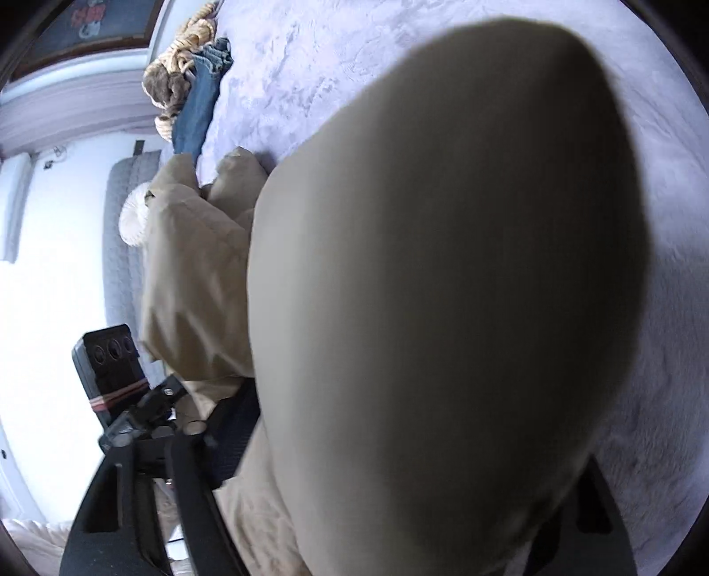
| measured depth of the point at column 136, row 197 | 111.9 cm |
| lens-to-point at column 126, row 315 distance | 117.9 cm |
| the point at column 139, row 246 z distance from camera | 121.6 cm |
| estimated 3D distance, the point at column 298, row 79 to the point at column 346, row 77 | 7.0 cm |
